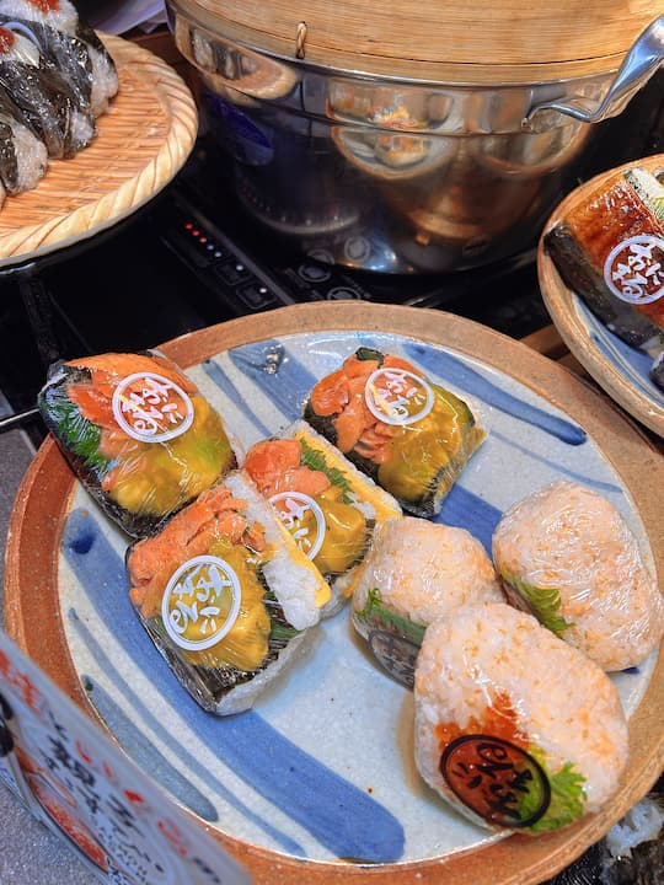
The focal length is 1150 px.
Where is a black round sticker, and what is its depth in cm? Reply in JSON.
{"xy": [496, 779], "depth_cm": 38.9}
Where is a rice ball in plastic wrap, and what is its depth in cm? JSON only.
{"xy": [515, 722], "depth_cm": 38.5}
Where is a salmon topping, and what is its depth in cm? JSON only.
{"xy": [188, 543], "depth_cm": 44.7}
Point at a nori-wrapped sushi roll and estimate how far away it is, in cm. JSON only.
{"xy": [225, 595], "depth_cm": 43.0}
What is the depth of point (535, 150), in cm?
53.5
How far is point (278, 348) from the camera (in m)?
0.552
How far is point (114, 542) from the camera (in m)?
0.477
